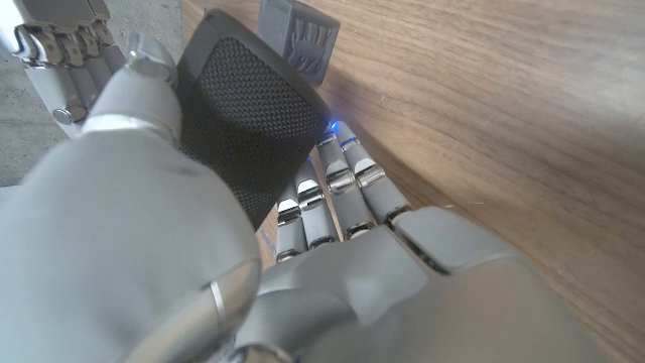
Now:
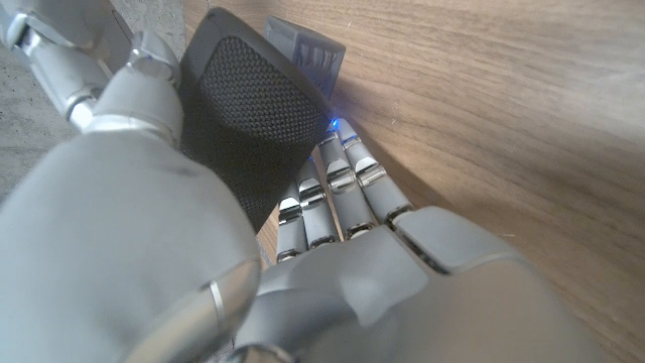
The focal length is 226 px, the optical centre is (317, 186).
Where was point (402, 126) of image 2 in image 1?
[390, 102]
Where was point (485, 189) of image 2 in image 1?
[460, 161]
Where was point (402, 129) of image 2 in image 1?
[390, 105]
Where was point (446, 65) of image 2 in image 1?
[432, 42]
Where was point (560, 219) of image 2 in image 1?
[521, 187]
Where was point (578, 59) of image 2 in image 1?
[546, 39]
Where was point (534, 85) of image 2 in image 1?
[507, 63]
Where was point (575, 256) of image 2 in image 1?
[531, 219]
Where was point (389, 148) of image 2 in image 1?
[377, 124]
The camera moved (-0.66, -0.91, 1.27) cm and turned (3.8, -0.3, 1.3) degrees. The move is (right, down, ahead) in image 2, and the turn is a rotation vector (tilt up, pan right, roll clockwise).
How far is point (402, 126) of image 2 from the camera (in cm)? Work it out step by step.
In image 1: (390, 102)
Lens distortion: small, but non-square pixels can throw off triangulation
Depth: about 17.3 cm
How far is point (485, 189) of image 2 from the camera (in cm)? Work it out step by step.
In image 1: (460, 161)
Lens distortion: small
Corrected for the turn = (460, 161) rotated by (-3.8, 0.3, -1.3) degrees = (460, 173)
Parallax in x = 460 - 485 = -25 px
Pixels from centre = 460 - 317 = 143 px
Depth = (focal length * move right - pixels from centre * move ahead) / parallax = (226 * (-0.66) - 143 * 1.27) / (-25) = (-149.16 - 181.61) / (-25) = -330.77 / (-25) = 13.2 cm
